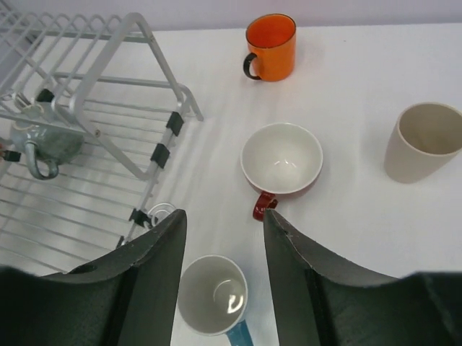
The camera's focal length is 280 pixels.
In the pointing direction, the distance still to close between the jaws and the blue-grey mug @ (214,291) is 4.3 cm.
In the gripper's forward direction, the gap from the tips to the red mug @ (281,156) measures 22.7 cm.
Measured sideways from the fingers, the position of the red mug @ (281,156) is 8.4 cm to the right.
The arm's lateral step to align the jaws with the blue-grey mug @ (214,291) is 1.9 cm to the left.
